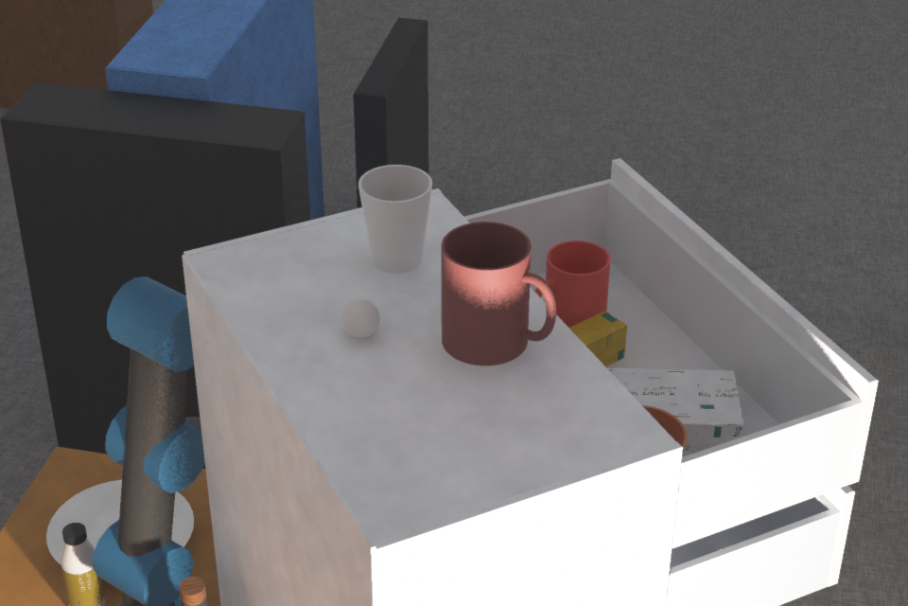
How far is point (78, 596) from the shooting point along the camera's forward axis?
211.4 centimetres

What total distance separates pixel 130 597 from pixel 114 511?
0.298 m

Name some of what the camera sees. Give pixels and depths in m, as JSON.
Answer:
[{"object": "mug", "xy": [489, 295], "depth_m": 1.560}]

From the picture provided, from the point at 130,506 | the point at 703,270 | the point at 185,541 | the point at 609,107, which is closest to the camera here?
the point at 703,270

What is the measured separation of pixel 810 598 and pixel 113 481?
64.02 inches

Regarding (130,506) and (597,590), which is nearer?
(597,590)

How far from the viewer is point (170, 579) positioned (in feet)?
6.601

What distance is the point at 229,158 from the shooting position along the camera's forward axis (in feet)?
10.274

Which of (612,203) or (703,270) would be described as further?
(612,203)

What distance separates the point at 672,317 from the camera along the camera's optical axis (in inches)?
75.48

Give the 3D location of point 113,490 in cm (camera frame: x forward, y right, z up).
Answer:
(232.2, -49.3, -27.0)

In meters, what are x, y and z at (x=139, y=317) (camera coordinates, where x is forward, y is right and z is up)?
(1.857, -0.364, -0.017)

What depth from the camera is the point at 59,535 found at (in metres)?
2.246

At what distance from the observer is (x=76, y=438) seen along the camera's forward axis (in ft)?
11.987

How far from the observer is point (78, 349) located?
349.9 cm

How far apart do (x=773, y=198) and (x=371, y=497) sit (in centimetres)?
338.8

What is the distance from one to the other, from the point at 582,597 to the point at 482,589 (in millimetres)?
124

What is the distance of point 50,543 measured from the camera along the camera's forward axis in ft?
7.300
